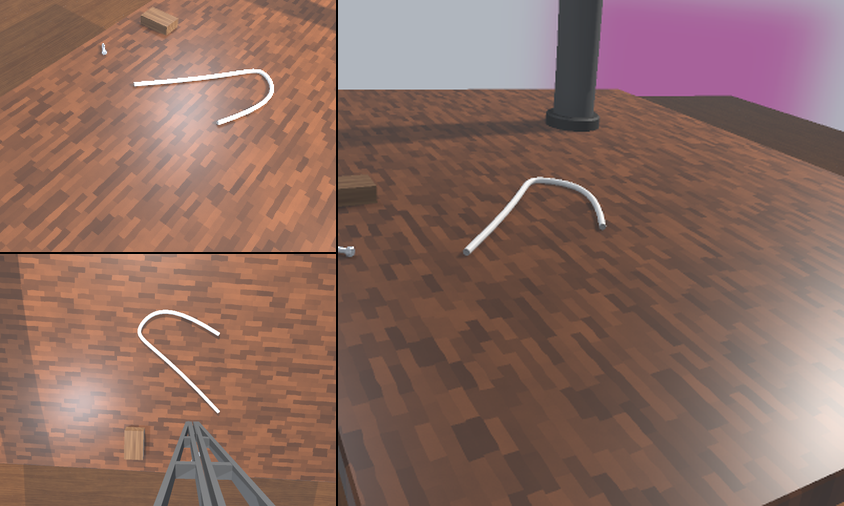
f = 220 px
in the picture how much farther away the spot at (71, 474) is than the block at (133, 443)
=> 97.7 cm
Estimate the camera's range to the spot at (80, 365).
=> 41.9 cm
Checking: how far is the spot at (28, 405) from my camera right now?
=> 43.1 cm
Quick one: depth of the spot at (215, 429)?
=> 44.2 cm
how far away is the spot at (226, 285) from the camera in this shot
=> 39.6 cm
